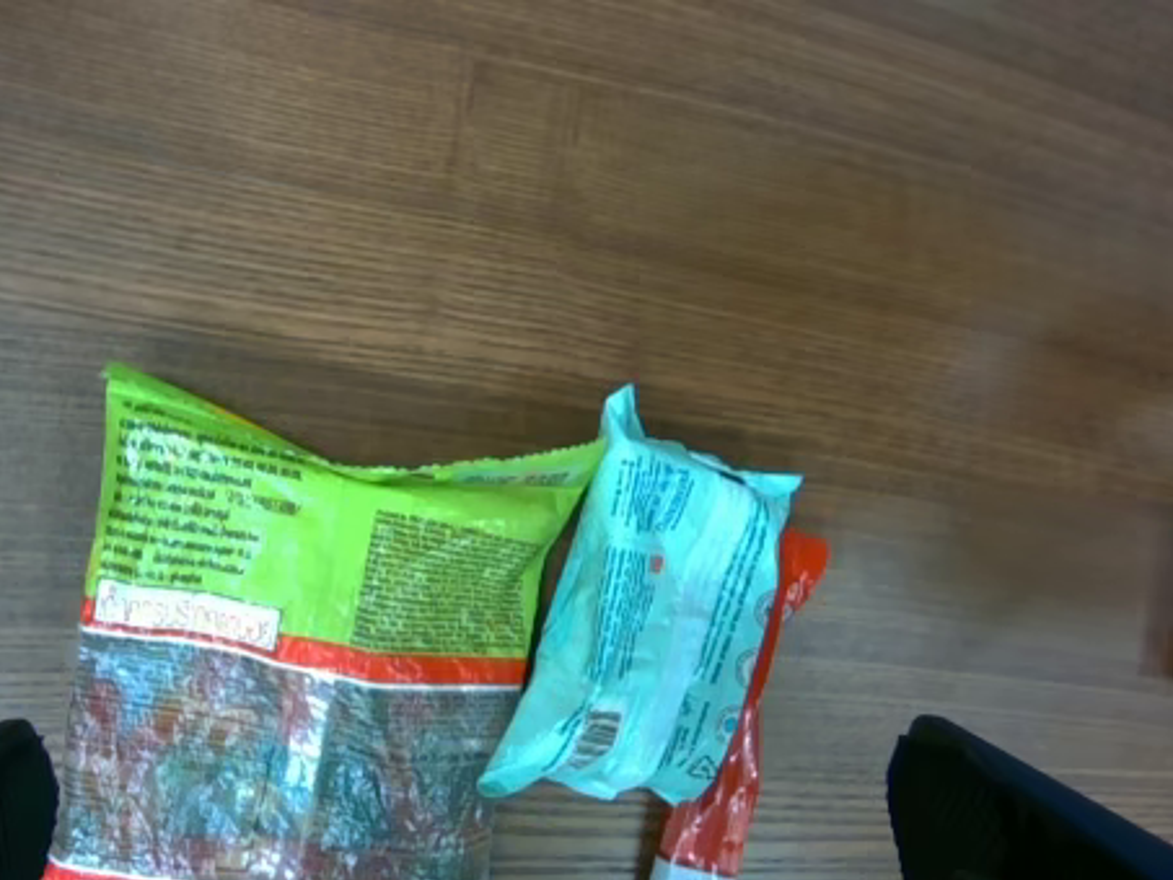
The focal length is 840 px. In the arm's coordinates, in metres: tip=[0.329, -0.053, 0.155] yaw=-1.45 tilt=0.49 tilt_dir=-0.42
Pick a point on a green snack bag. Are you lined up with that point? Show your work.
Green snack bag: at (309, 591)
Spot straight below the gripper: (337, 573)
Error right in the picture ≈ -0.008 m
Error up in the picture ≈ -0.005 m
Picture right, in the arm's axes = (cos(yaw), sin(yaw)) = (cos(-1.45), sin(-1.45)) = (0.121, -0.993)
Picture up, in the arm's axes = (-sin(yaw), cos(yaw)) = (0.993, 0.121)
Move = error right * picture right + error up * picture up = -0.008 * (0.121, -0.993) + (-0.005) * (0.993, 0.121) = (-0.006, 0.007) m
Target = tip + move = (0.329, -0.053) + (-0.006, 0.007) = (0.323, -0.046) m
Distance to move = sqrt((-0.006)^2 + 0.007^2) = 0.009 m
Lined up (within 0.02 m)? 0.009 < 0.02, so yes
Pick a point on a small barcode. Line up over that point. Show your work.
Small barcode: at (604, 723)
Spot straight below the gripper: (337, 573)
Error right in the picture ≈ 0.077 m
Error up in the picture ≈ -0.046 m
Picture right, in the arm's axes = (cos(yaw), sin(yaw)) = (cos(-1.45), sin(-1.45)) = (0.121, -0.993)
Picture up, in the arm's axes = (-sin(yaw), cos(yaw)) = (0.993, 0.121)
Move = error right * picture right + error up * picture up = 0.077 * (0.121, -0.993) + (-0.046) * (0.993, 0.121) = (-0.036, -0.082) m
Target = tip + move = (0.329, -0.053) + (-0.036, -0.082) = (0.293, -0.135) m
Distance to move = sqrt((-0.036)^2 + (-0.082)^2) = 0.090 m
Already lined up (within 0.02 m)? 0.090 >= 0.02, so no
